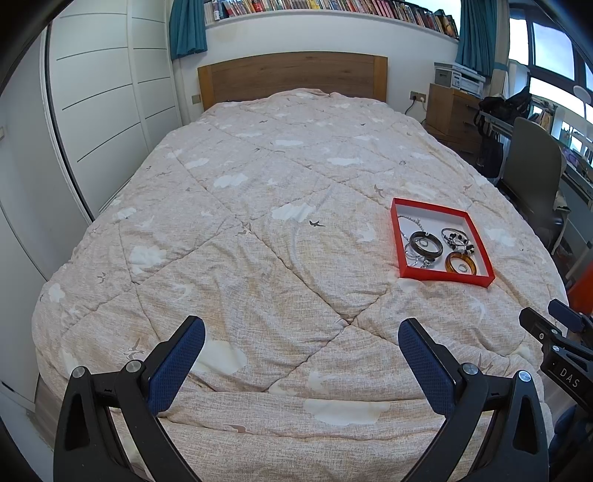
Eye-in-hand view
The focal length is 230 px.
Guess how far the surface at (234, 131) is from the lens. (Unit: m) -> 0.993 m
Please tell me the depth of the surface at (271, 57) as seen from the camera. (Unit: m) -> 1.289 m
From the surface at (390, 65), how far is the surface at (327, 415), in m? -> 2.196 m
